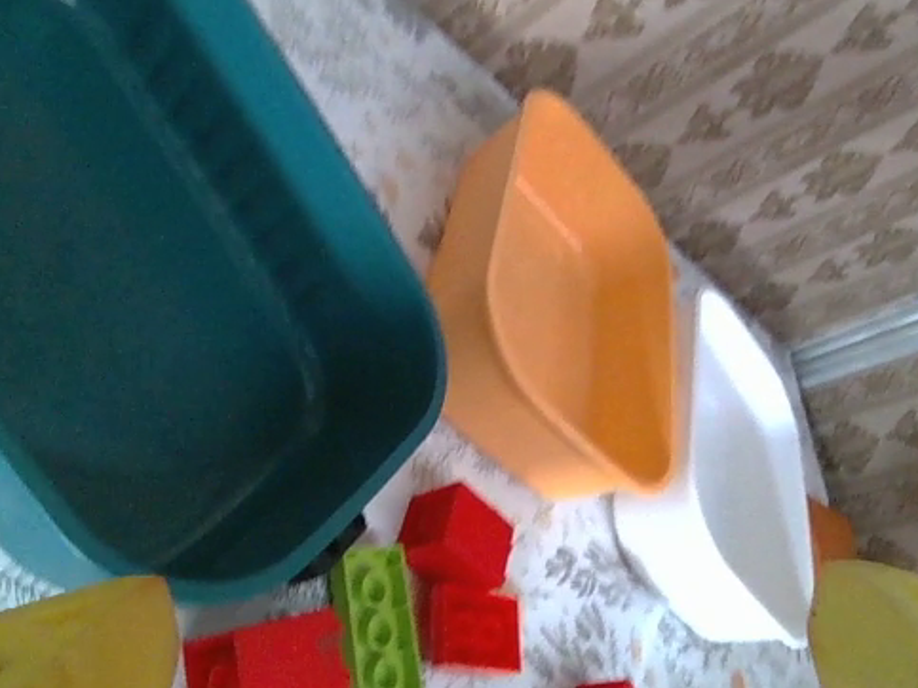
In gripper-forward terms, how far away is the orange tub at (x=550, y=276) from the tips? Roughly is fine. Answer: About 41 centimeters.
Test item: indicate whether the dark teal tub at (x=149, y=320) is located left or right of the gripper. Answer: Left, no doubt.
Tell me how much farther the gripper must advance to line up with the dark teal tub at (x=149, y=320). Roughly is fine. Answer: 17 centimeters in the pointing direction.
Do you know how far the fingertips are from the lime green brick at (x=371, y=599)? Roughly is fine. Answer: The lime green brick at (x=371, y=599) is 22 centimeters away.
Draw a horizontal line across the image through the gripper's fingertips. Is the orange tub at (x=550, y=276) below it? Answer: No.
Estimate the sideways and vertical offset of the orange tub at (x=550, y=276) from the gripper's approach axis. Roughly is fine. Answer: The sideways and vertical offset from the gripper's axis to the orange tub at (x=550, y=276) is 5 centimeters to the right and 11 centimeters down.
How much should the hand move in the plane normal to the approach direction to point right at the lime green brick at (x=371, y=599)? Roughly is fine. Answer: The alignment correction needed for the lime green brick at (x=371, y=599) in the tool frame is 4 centimeters to the left and 15 centimeters down.
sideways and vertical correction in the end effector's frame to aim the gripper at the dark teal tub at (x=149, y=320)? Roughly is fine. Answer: To center the dark teal tub at (x=149, y=320) on the tool axis, the gripper moves 12 centimeters to the left and 4 centimeters down.
